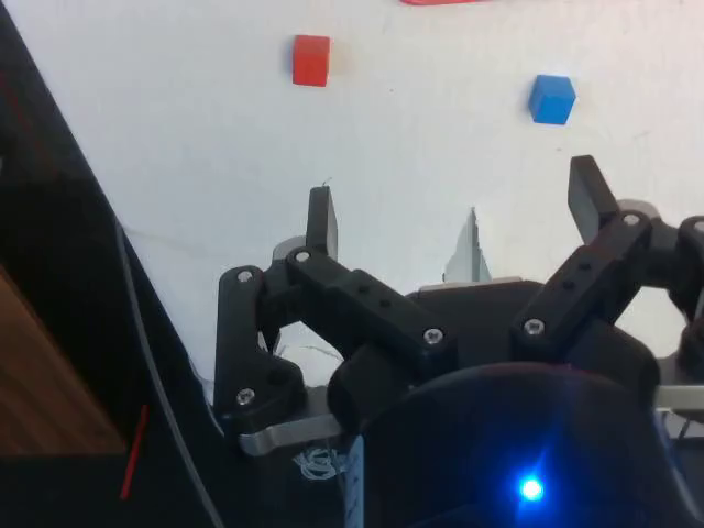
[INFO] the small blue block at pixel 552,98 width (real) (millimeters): 43
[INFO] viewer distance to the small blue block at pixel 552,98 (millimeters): 568
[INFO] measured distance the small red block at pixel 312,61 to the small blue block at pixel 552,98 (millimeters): 204
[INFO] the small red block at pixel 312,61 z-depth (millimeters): 548
